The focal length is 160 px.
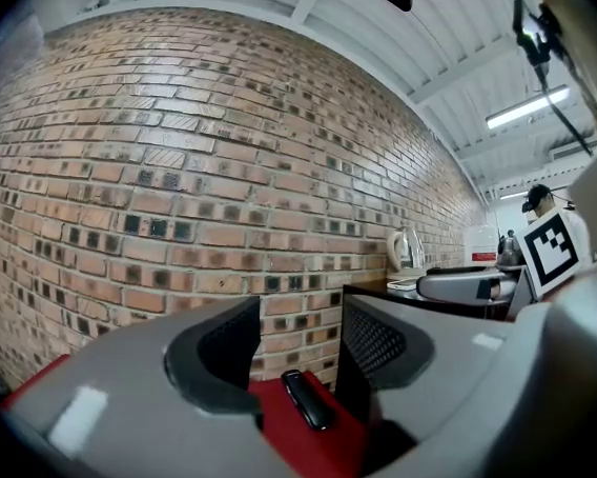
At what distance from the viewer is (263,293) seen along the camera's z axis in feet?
1.402

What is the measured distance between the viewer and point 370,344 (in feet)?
0.220

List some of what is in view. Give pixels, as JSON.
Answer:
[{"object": "telephone", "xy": [307, 399]}]

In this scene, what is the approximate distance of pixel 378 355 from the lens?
6.0 centimetres

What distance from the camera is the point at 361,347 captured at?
7.4 cm

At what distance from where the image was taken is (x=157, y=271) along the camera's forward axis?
0.312 m

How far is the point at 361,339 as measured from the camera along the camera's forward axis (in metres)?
0.075
